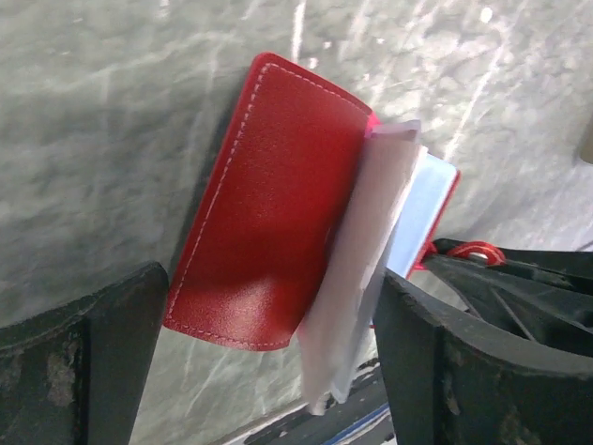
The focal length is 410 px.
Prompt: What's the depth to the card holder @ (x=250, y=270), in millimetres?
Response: 148 millimetres

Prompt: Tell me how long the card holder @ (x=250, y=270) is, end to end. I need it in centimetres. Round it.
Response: 10 centimetres

